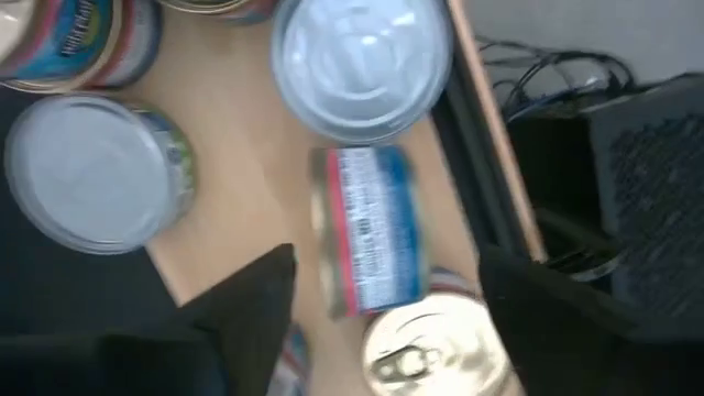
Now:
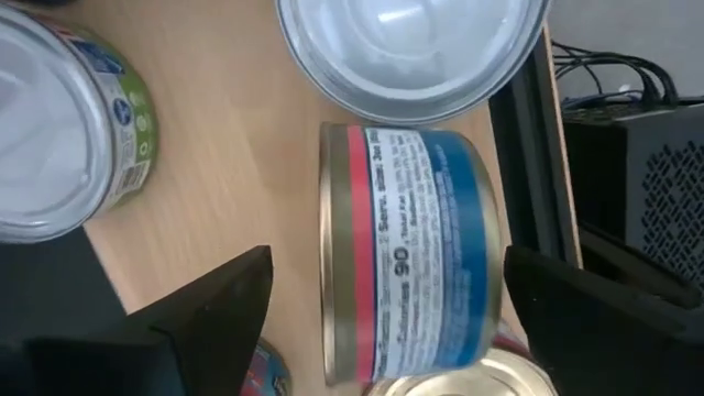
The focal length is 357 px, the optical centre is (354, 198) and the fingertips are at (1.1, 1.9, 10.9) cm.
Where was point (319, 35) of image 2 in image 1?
[303, 90]
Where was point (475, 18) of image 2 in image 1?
[404, 67]
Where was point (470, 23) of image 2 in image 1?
[401, 71]
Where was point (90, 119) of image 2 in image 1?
[154, 164]
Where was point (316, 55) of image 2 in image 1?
[302, 104]
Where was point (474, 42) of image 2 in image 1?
[405, 83]
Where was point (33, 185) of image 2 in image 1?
[117, 214]
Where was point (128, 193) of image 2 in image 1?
[179, 213]
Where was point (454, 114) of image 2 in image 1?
[398, 133]
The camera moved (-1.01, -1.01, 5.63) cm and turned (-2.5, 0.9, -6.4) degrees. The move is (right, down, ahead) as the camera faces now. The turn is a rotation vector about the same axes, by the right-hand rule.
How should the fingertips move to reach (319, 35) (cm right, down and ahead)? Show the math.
Same point in image 1: (303, 90)
Lens distortion: small
With the camera's turn undone = (303, 90) rotated by (2.5, -0.9, 6.4) degrees = (310, 67)
Parallax in y = 67 − 35 = 32 px
Pixels from centre = 67 − 198 = -131 px
Depth = (focal length × move down − pixels from centre × move ahead) / parallax = (357 × (-1.01) − (-131) × 5.63) / 32 = (-360.57 − (-737.53)) / 32 = 376.96 / 32 = 11.8 cm
Right of the camera = (x − centre x) × depth / focal length = (319 − 354) × 11.8 / 357 = -1.2 cm
Down from the camera = (y − centre y) × depth / focal length = (35 − 198) × 11.8 / 357 = -5.4 cm
Offset = (right, down, depth) − fingertips = (-1.2, -5.4, 11.8) − (1.1, 1.9, 10.9) = (-2.3, -7.3, 0.9) cm
Between the fingers? no
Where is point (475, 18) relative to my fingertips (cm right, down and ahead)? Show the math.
Same point in image 1: (404, 67)
Lens distortion: small
With the camera's turn undone = (404, 67) rotated by (2.5, -0.9, 6.4) degrees = (414, 56)
Parallax in x = 414 − 475 = -61 px
Pixels from centre = 414 − 354 = 60 px
Depth = (focal length × move right − pixels from centre × move ahead) / parallax = (357 × (-1.01) − 60 × 5.63) / (-61) = (-360.57 − 337.8) / (-61) = -698.37 / (-61) = 11.4 cm
Right of the camera = (x − centre x) × depth / focal length = (475 − 354) × 11.4 / 357 = 3.9 cm
Down from the camera = (y − centre y) × depth / focal length = (18 − 198) × 11.4 / 357 = -5.7 cm
Offset = (right, down, depth) − fingertips = (3.9, -5.7, 11.4) − (1.1, 1.9, 10.9) = (2.8, -7.6, 0.5) cm
Between the fingers? no
